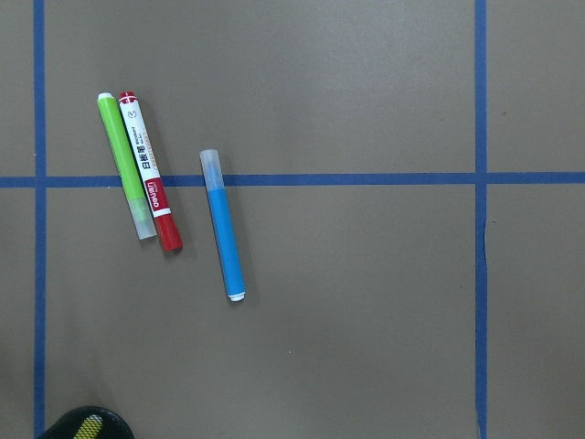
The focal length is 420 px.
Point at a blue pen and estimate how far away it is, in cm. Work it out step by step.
Position in the image: (224, 234)
Opposite edges: (208, 149), (237, 301)
Span in the image = √((237 − 208)² + (301 − 149)²) = 155 px
Physical span ≈ 13.4 cm
Distance from the camera = focal length × physical span ÷ span in the image = 420 × 13.4 ÷ 155 = 36.3 cm
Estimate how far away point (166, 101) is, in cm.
38.1
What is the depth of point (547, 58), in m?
0.369
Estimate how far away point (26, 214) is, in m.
0.383
